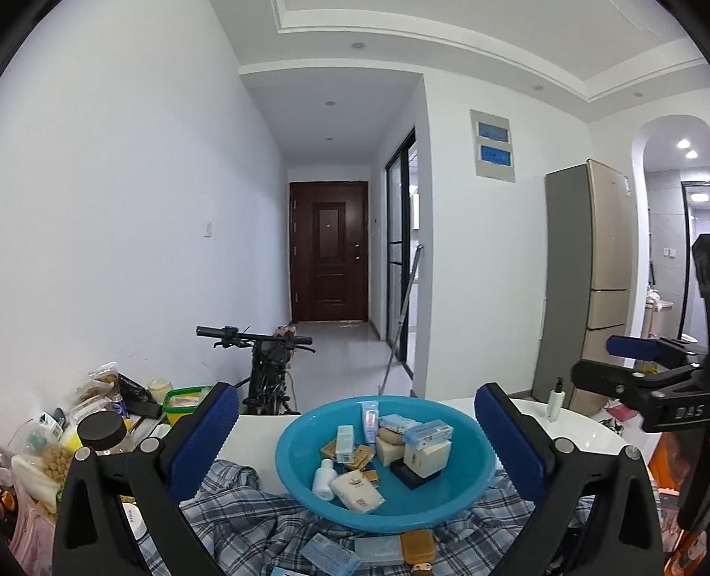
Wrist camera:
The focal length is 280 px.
Estimate the distance between the camera and the plaid cloth at pixel 248,511. Answer in m. Round it. Approx. 0.3 metres.
How much distance lies between the plaid cloth at pixel 248,511 and the surface at 472,183, point to point (m)? Round it. Approx. 1.9 metres.
What is the distance between the surface at 393,68 and the surface at 301,190, measured point to point (m)? Round it. Approx. 2.9 metres.
Any idea how far the surface at 464,80 is from the surface at 448,150 (m)? Round it. Approx. 0.6 metres.
